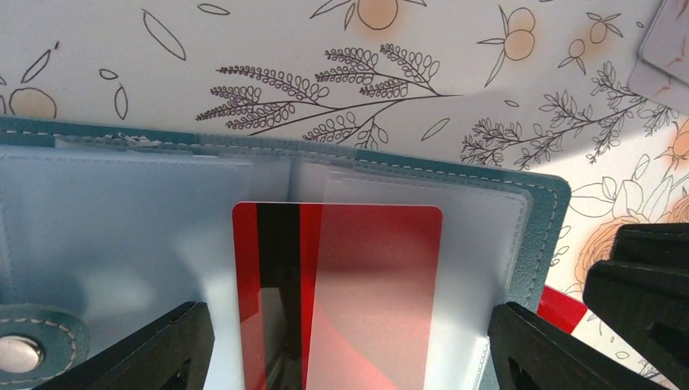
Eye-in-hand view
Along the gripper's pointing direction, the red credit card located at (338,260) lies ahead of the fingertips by 7 mm.
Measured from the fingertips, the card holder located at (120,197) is 66 mm away.
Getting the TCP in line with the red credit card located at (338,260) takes 4 mm to the left and 15 mm up.
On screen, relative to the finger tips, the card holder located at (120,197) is higher.
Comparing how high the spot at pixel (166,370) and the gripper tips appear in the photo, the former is lower.
